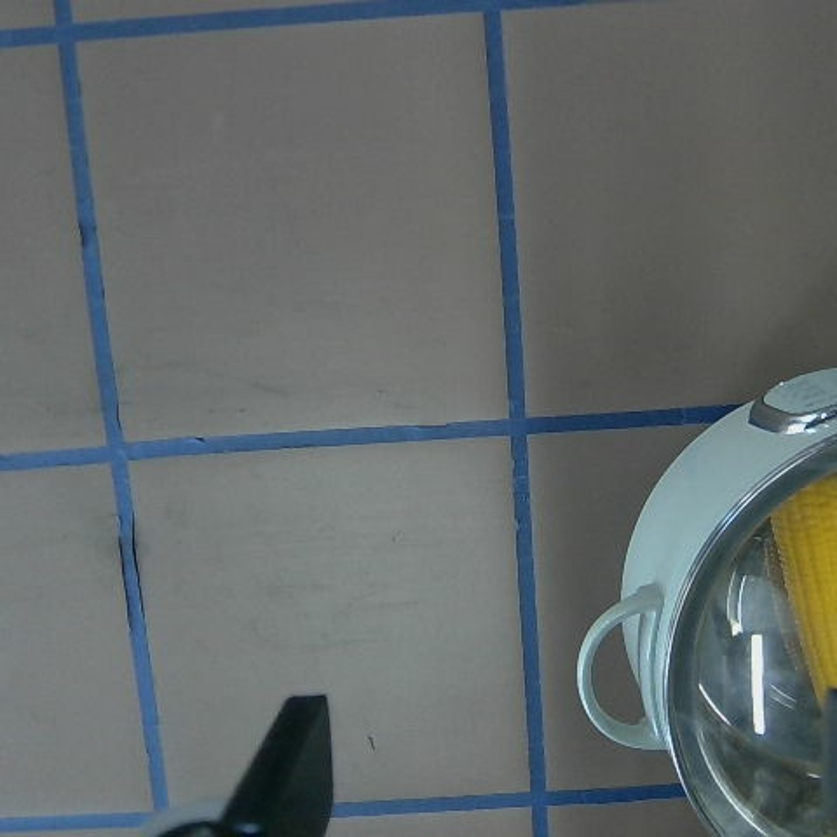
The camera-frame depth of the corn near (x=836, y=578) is 0.395 m.
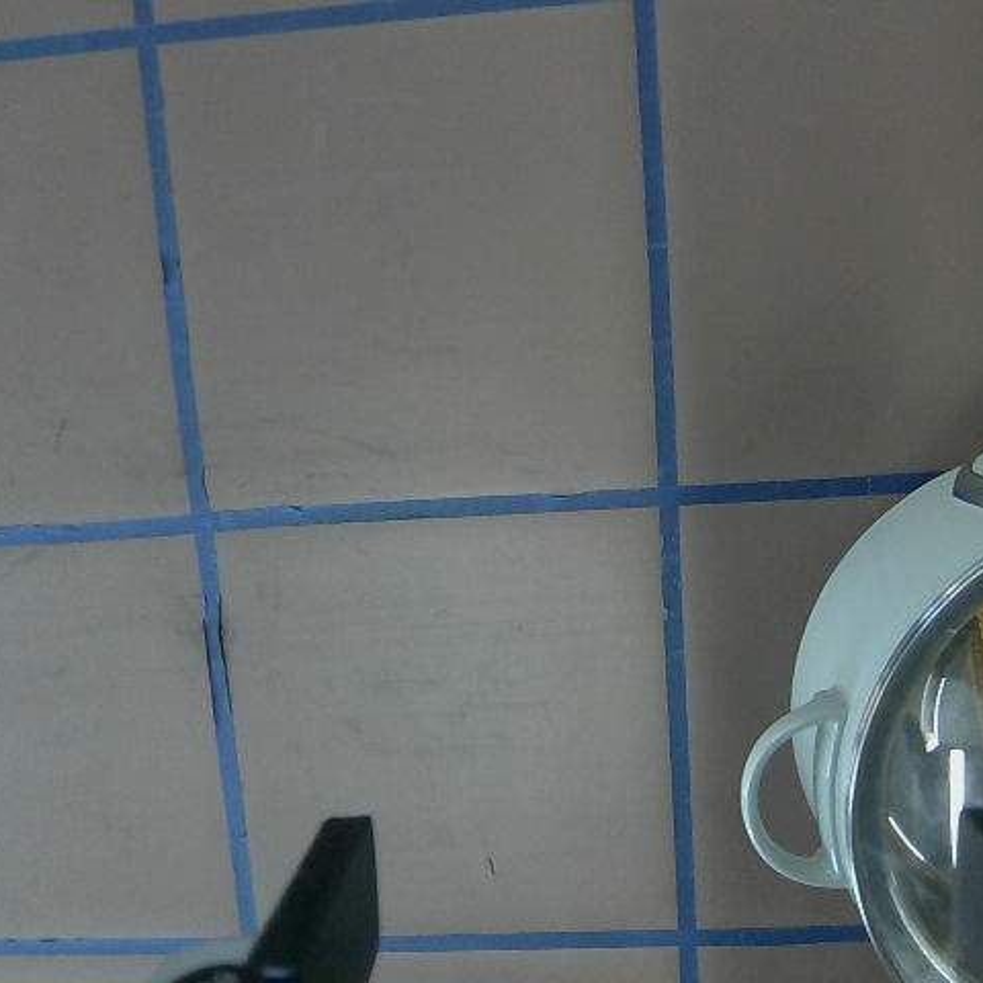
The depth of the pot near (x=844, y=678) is 0.371 m.
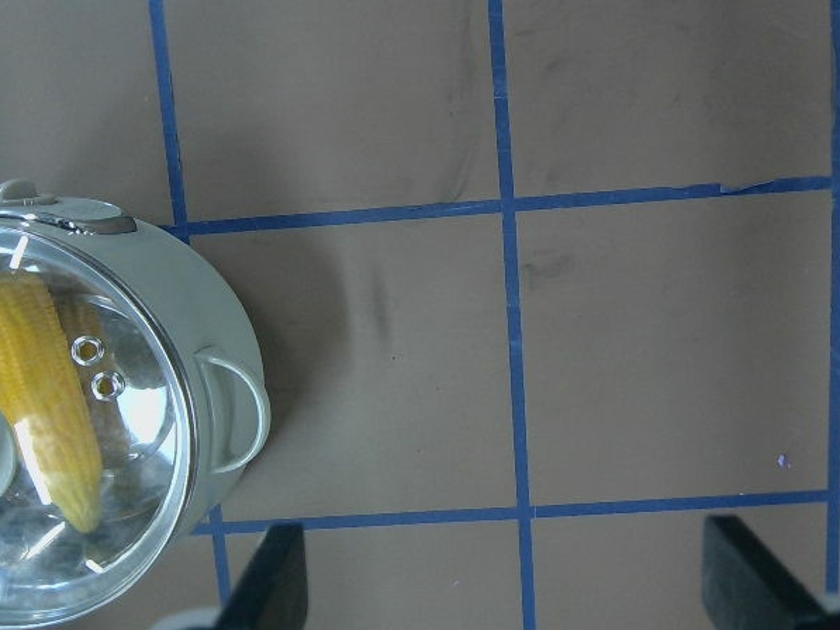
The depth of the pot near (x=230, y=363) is 0.368 m.
